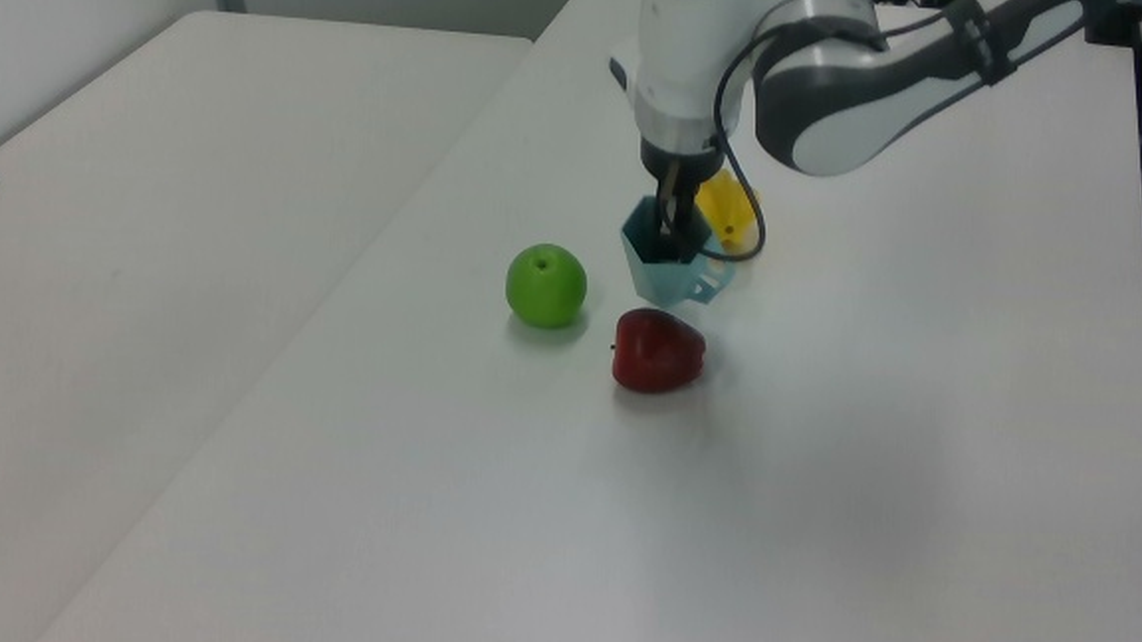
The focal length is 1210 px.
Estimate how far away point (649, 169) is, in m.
1.041
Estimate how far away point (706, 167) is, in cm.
101.9
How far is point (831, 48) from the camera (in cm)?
84.7
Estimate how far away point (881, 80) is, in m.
0.822
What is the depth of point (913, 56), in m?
0.817
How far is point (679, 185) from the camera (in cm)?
103.5
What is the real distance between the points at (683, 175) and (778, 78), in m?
0.176
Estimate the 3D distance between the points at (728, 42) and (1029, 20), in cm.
20.3
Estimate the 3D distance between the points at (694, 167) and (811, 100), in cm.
19.0
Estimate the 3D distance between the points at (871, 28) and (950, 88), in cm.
7.7
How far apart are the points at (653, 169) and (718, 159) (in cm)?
5.6
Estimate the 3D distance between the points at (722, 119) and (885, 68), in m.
0.161
